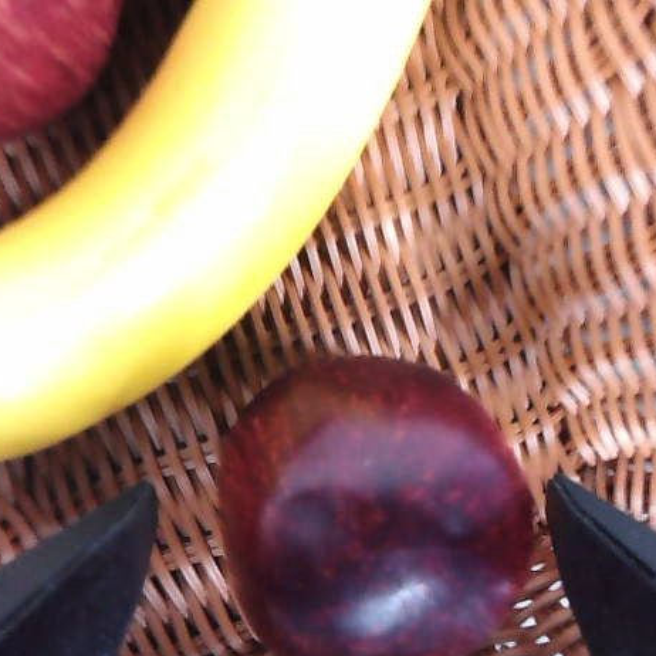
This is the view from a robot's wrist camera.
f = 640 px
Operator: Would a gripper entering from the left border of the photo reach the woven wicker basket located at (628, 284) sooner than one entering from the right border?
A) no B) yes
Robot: A)
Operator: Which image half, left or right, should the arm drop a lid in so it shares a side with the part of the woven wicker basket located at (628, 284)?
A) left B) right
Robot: B)
